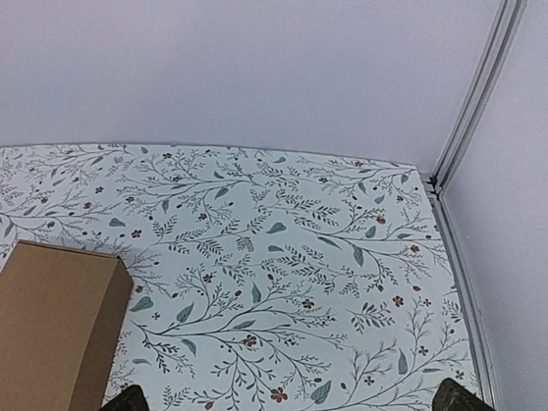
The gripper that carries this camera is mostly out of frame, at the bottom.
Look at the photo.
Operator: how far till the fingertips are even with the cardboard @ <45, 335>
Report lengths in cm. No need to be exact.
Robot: 16 cm
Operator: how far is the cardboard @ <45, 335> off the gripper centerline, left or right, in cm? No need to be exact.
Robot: Left by 27 cm
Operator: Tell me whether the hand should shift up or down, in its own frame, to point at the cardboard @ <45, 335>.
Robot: Down
